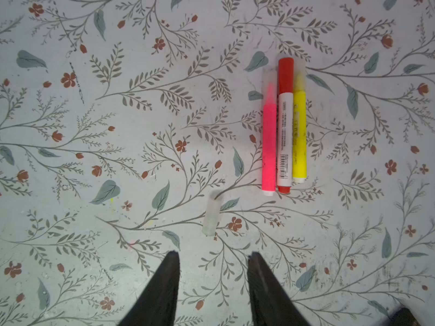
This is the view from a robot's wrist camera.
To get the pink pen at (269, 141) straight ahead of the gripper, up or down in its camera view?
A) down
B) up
B
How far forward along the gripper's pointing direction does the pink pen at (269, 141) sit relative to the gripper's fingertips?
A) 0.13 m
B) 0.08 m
A
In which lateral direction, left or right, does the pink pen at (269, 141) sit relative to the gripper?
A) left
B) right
B
